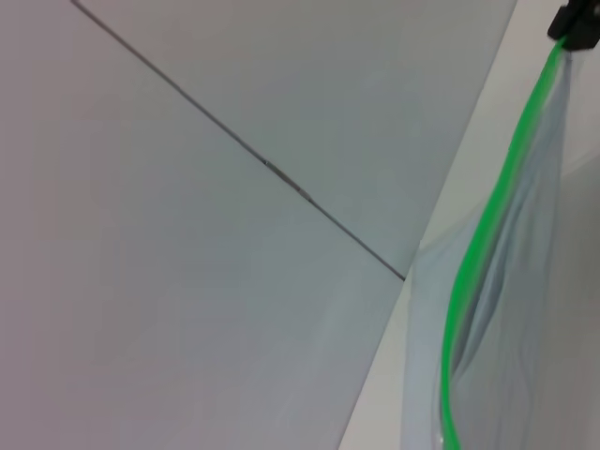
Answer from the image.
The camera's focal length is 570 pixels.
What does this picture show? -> A clear plastic item with a bright green edge hangs by a black object at the top right, near a plain pale surface crossed by a thin dark line.
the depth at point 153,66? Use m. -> Approximately 0.378 meters.
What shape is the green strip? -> Long, thin and gently curved
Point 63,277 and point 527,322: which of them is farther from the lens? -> Point 527,322.
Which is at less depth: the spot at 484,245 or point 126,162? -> Point 126,162.
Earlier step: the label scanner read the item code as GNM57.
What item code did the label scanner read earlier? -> GNM57
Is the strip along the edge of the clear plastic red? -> No, it's green
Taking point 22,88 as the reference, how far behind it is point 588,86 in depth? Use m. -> Approximately 0.150 meters.
